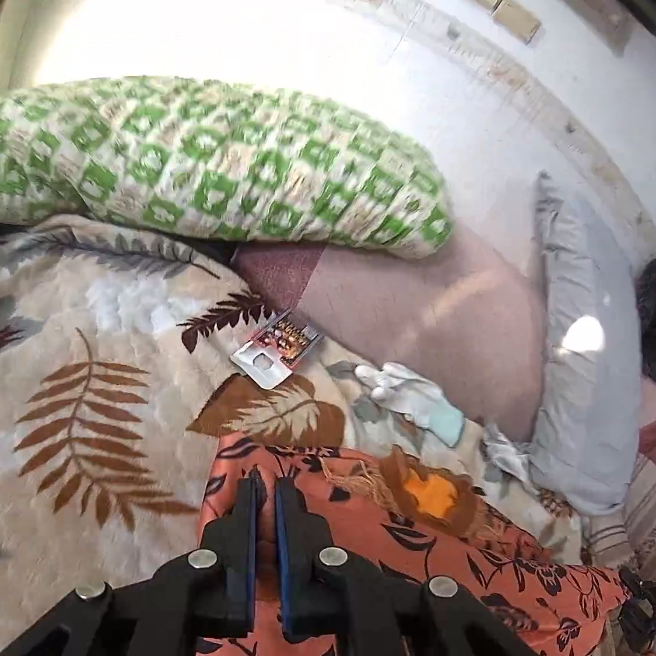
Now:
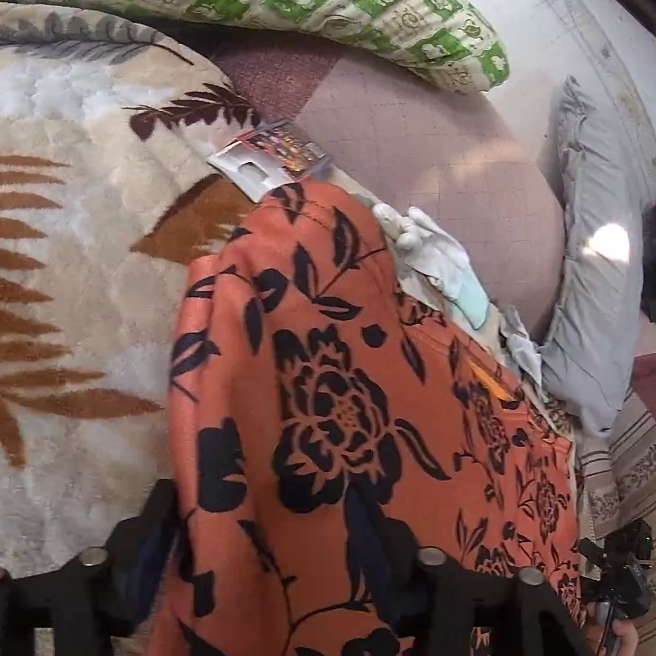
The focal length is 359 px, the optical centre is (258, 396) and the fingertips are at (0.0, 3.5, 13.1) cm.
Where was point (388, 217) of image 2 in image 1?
[366, 375]
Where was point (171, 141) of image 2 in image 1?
[207, 352]
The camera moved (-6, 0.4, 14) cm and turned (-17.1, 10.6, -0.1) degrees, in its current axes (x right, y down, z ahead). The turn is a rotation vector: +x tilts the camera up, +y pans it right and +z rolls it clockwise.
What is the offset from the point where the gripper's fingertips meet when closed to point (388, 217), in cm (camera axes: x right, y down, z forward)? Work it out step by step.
Same point in image 1: (366, 375)
Lens distortion: too large to triangulate
Depth by eye ≈ 26.9 cm
Right of the camera ≈ 11.3 cm
Down from the camera ≈ -15.6 cm
From the fingertips = (right, down, depth) - fingertips = (11.3, -15.6, 26.9) - (0.0, 3.5, 13.1) = (11.3, -19.1, 13.8) cm
If I closed now, would that point be between the fingertips? no
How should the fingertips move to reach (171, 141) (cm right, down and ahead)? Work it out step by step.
Same point in image 1: (207, 352)
Lens distortion: too large to triangulate
Depth by eye ≈ 16.9 cm
Right of the camera ≈ -5.2 cm
Down from the camera ≈ -15.1 cm
From the fingertips = (right, down, depth) - fingertips = (-5.2, -15.1, 16.9) - (0.0, 3.5, 13.1) = (-5.2, -18.6, 3.8) cm
If I closed now, would that point be between the fingertips? no
